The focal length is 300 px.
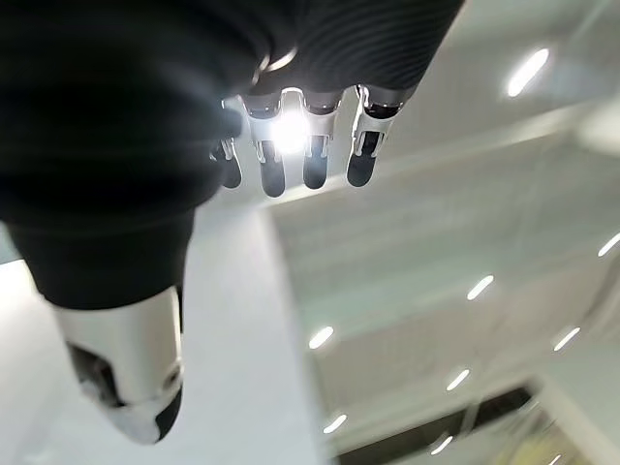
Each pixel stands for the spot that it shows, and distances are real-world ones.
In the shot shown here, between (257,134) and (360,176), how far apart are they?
0.064 meters

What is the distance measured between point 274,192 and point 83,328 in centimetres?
16.9

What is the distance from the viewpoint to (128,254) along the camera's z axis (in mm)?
62

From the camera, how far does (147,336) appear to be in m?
0.074

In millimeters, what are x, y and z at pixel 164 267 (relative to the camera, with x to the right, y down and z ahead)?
(-30, 5, 70)

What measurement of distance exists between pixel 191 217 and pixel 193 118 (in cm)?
2.2

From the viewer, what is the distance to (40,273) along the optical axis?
0.060 m

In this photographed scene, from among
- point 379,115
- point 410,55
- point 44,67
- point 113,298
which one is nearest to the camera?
point 44,67

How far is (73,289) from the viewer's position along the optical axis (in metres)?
0.061

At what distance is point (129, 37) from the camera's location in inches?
1.85

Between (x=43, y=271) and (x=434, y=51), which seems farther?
(x=434, y=51)

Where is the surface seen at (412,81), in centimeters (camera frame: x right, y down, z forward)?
(3.8, -5.3, 10.0)

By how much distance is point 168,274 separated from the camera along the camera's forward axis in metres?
0.072

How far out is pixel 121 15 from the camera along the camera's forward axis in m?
0.046

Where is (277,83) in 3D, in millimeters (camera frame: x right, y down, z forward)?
(-5, -48, 91)

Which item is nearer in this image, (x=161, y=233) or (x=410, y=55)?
(x=161, y=233)

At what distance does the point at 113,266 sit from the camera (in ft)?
0.202

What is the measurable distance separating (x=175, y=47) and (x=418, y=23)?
6.5cm

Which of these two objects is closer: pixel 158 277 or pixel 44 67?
pixel 44 67

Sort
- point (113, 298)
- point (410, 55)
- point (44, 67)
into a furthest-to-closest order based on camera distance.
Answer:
point (410, 55)
point (113, 298)
point (44, 67)

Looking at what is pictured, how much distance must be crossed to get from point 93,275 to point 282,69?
0.228ft

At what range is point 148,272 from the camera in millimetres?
67

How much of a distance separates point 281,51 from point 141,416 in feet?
0.332
